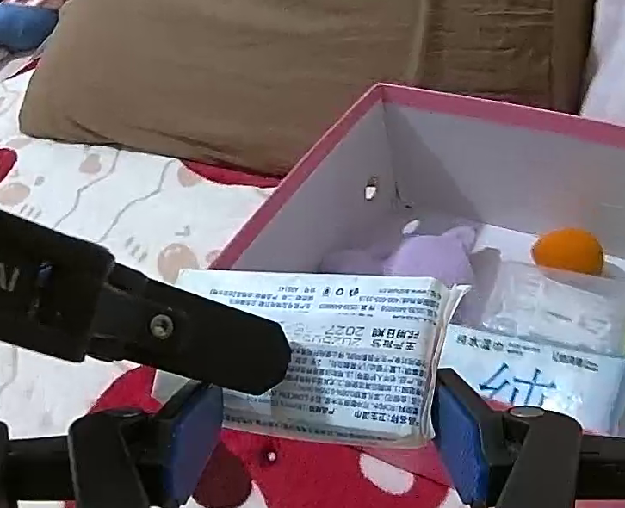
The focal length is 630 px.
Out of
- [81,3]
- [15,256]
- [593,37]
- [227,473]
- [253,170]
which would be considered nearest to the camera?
[15,256]

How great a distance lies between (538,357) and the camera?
33.1cm

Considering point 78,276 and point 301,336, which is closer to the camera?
point 78,276

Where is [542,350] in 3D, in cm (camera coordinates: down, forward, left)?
(5.3, 33.2, -12.5)

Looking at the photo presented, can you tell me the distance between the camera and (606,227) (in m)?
0.398

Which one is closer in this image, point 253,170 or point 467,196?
point 467,196

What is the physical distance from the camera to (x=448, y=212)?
0.476 metres

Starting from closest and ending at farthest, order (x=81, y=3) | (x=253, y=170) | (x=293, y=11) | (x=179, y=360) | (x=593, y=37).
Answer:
1. (x=179, y=360)
2. (x=593, y=37)
3. (x=293, y=11)
4. (x=253, y=170)
5. (x=81, y=3)

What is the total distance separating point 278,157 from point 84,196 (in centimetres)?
21.2

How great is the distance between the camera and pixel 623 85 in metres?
0.374

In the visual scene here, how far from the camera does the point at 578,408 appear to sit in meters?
0.307

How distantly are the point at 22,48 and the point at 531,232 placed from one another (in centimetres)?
106.7

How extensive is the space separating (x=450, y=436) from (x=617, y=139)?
302mm

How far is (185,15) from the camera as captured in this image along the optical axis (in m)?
0.575

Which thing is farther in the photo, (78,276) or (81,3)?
(81,3)

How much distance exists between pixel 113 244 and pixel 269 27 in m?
0.232

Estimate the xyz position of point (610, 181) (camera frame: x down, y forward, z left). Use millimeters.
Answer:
(-45, 372, -188)

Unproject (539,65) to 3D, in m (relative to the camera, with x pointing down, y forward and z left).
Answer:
(-0.131, 0.414, -0.158)

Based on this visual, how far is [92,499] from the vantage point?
0.070m

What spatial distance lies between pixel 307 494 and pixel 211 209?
279 millimetres

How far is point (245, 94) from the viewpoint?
0.538 metres

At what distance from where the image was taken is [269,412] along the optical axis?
0.136 metres

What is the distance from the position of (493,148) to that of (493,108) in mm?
32
